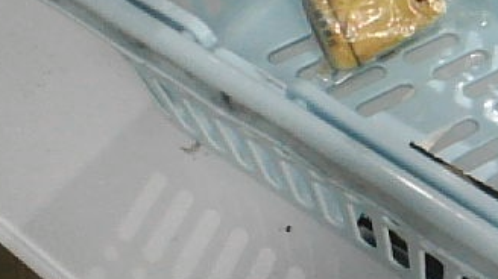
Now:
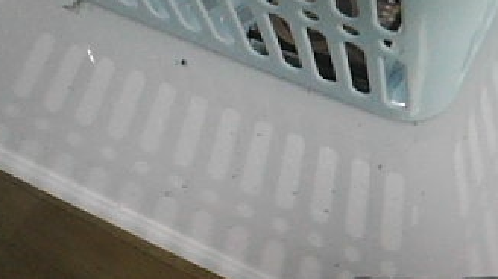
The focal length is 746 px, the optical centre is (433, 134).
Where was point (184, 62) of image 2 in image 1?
[289, 229]
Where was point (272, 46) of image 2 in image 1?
[383, 241]
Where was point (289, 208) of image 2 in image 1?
out of view
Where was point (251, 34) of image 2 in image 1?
[362, 221]
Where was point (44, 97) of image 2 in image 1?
[146, 245]
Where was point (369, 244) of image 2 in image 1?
out of view
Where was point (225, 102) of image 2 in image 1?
out of view
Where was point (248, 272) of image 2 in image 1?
out of view
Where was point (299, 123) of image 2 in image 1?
out of view
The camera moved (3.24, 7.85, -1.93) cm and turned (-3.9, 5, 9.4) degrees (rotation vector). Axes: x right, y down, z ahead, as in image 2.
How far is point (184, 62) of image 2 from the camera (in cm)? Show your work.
In image 1: (289, 229)
Lens distortion: small
Corrected for the turn = (289, 229) rotated by (3.9, -5, -9.4) degrees = (235, 207)
Disparity in y = 207 − 62 = 145 px
Pixels from centre = 207 − 134 = 73 px
Depth = (focal length × move down − pixels from centre × move ahead) / disparity = (746 × 7.85 − 73 × (-1.93)) / 145 = (5856.1 − (-140.89)) / 145 = 5996.99 / 145 = 41.4 cm
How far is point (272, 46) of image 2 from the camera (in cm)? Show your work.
In image 1: (383, 241)
Lens distortion: small
Corrected for the turn = (383, 241) rotated by (3.9, -5, -9.4) degrees = (332, 203)
Disparity in y = 203 − 46 = 157 px
Pixels from centre = 203 − 134 = 69 px
Depth = (focal length × move down − pixels from centre × move ahead) / disparity = (746 × 7.85 − 69 × (-1.93)) / 157 = (5856.1 − (-133.17)) / 157 = 5989.27 / 157 = 38.1 cm
